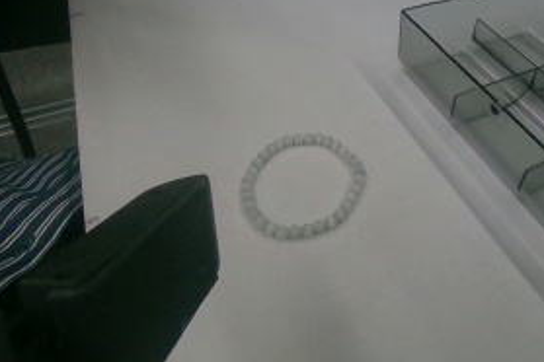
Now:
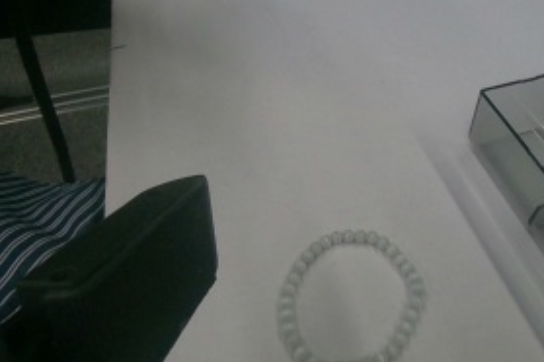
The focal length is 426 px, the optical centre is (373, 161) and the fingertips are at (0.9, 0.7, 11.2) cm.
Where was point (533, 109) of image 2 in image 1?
[452, 30]
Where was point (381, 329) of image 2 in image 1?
[329, 202]
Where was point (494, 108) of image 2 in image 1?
[416, 24]
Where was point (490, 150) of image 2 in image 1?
[421, 69]
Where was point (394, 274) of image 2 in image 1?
[339, 163]
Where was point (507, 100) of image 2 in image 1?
[427, 18]
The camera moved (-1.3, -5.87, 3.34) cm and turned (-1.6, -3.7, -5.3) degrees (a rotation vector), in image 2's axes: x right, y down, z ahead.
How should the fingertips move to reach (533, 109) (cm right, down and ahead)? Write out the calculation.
Match in image 1: (452, 30)
Lens distortion: small
Corrected for the turn = (452, 30) rotated by (1.6, 3.7, 5.3) degrees = (494, 24)
Disparity in y = 24 − 109 = -85 px
Pixels from centre = 24 − 161 = -137 px
Depth = (focal length × move down − pixels from centre × move ahead) / disparity = (426 × (-5.87) − (-137) × 3.34) / (-85) = (-2500.62 − (-457.58)) / (-85) = -2043.04 / (-85) = 24.0 cm
Right of the camera = (x − centre x) × depth / focal length = (533 − 373) × 24.0 / 426 = 9.0 cm
Down from the camera = (y − centre y) × depth / focal length = (109 − 161) × 24.0 / 426 = -2.9 cm
From the fingertips = (right, down, depth) − fingertips = (9.0, -2.9, 24.0) − (0.9, 0.7, 11.2) = (8.1, -3.6, 12.8) cm
Is that point where the fingertips would close? no
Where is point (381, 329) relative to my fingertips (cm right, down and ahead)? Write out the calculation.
Match in image 1: (329, 202)
Lens distortion: small
Corrected for the turn = (329, 202) rotated by (1.6, 3.7, 5.3) degrees = (354, 187)
Disparity in y = 187 − 329 = -142 px
Pixels from centre = 187 − 161 = 26 px
Depth = (focal length × move down − pixels from centre × move ahead) / disparity = (426 × (-5.87) − 26 × 3.34) / (-142) = (-2500.62 − 86.84) / (-142) = -2587.46 / (-142) = 18.2 cm
Right of the camera = (x − centre x) × depth / focal length = (381 − 373) × 18.2 / 426 = 0.3 cm
Down from the camera = (y − centre y) × depth / focal length = (329 − 161) × 18.2 / 426 = 7.2 cm
From the fingertips = (right, down, depth) − fingertips = (0.3, 7.2, 18.2) − (0.9, 0.7, 11.2) = (-0.6, 6.5, 7.0) cm
Is that point where the fingertips would close? no
